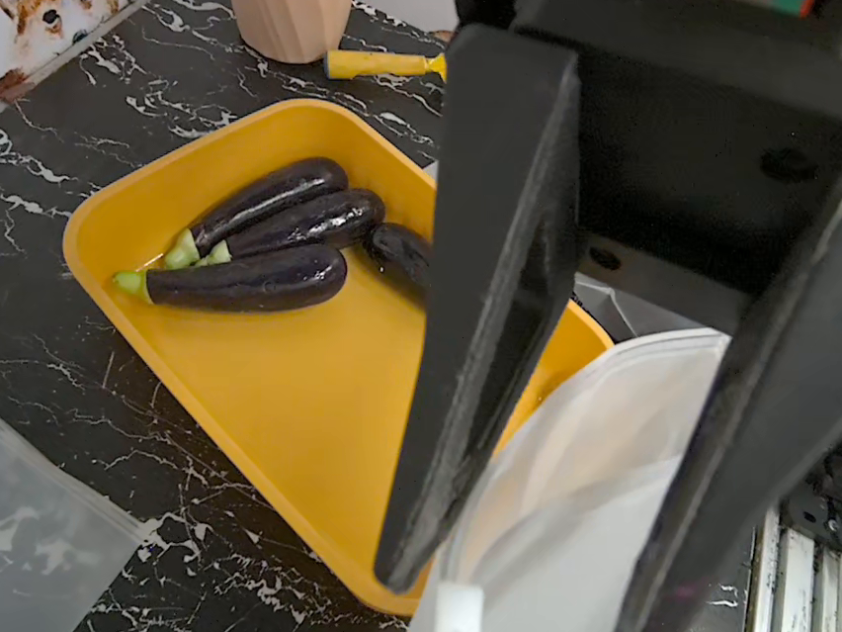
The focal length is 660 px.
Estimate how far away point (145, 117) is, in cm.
59.5
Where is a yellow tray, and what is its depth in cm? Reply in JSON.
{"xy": [294, 388], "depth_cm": 47.8}
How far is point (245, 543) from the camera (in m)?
0.423
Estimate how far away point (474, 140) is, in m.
0.098
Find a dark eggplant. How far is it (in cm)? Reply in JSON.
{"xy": [334, 219], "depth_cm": 52.2}
